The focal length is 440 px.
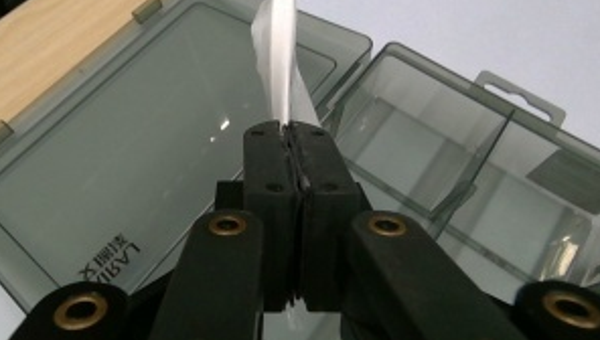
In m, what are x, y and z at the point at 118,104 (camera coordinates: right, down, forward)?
(-0.100, -0.036, 0.233)

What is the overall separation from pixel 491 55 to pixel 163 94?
0.195m

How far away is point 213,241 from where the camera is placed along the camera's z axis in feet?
0.227

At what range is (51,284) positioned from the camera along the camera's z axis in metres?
0.182

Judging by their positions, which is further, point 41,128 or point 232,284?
point 41,128

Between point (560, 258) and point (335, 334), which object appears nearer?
point (335, 334)

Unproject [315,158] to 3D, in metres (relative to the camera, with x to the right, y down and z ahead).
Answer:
(0.003, -0.003, 0.098)

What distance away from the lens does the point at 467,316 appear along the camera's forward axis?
5.7 cm

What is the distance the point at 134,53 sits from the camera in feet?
0.816

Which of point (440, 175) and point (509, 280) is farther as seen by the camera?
point (440, 175)

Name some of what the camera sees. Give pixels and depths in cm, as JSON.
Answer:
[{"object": "small white packet", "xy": [278, 49], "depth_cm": 12.3}]

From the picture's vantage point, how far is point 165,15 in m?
0.262

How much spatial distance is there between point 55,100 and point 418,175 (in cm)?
20.0

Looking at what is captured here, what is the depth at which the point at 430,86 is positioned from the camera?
0.221m

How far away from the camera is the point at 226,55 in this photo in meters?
0.251

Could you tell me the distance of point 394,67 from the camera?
0.224m

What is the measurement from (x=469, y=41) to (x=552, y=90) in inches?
2.12

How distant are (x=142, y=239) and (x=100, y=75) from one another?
10.5 centimetres
